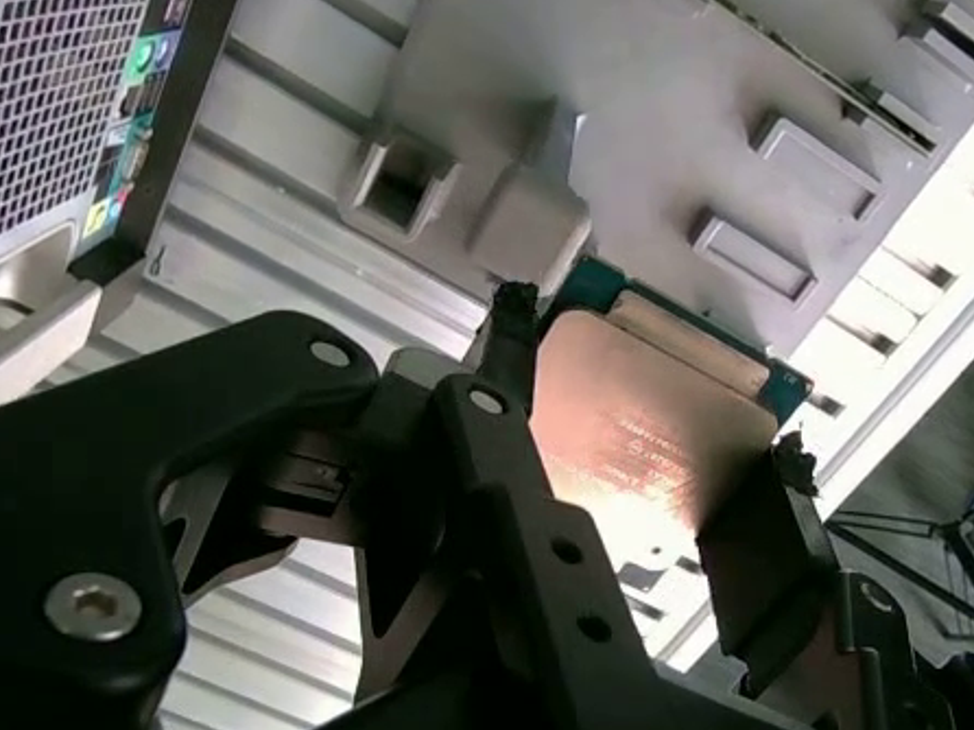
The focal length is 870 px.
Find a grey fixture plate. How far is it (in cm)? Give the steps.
Position in the image: (680, 92)
Opposite edges: (394, 67), (935, 169)
Apparent size = √((935 − 394)² + (169 − 67)²) = 551 px
Physical size ≈ 23.1 cm
Depth = focal length × physical size ÷ apparent size = 870 × 23.1 ÷ 551 = 36.5 cm
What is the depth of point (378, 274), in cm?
40.5
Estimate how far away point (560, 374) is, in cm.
13.9
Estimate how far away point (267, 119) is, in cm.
36.9
